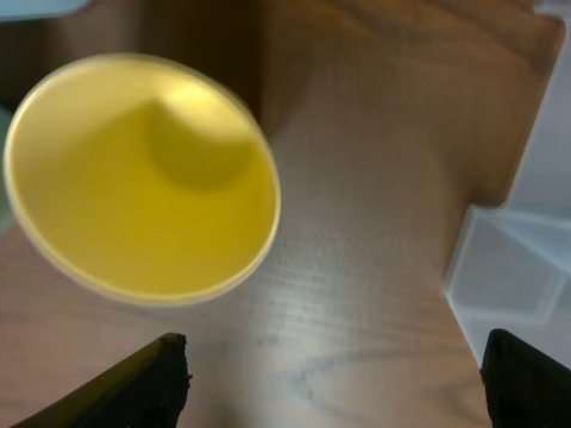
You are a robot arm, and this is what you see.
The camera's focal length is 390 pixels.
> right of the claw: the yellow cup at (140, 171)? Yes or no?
No.
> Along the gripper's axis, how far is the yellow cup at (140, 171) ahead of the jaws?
9.0 cm.
